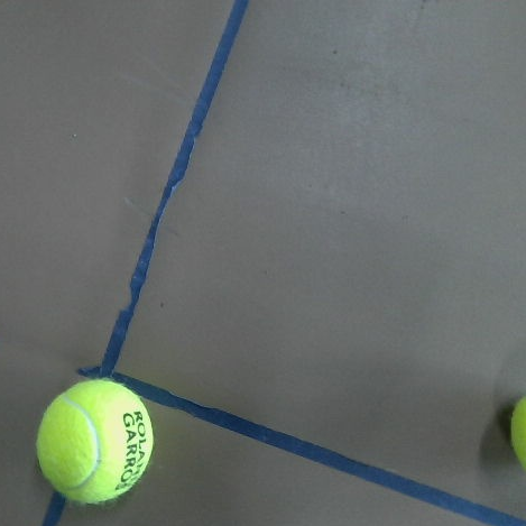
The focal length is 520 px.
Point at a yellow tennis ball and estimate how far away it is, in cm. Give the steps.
Location: (94, 437)
Endpoints: (51, 484), (138, 398)
Size in pixels = sqrt((138 - 51)**2 + (484 - 398)**2) = 122 px
Real size ~ 6.7 cm
Depth = focal length * real size / size in pixels = 520 * 6.7 / 122 = 28.6 cm
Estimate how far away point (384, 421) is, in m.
0.334
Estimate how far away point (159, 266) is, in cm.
35.9
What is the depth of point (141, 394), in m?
0.349
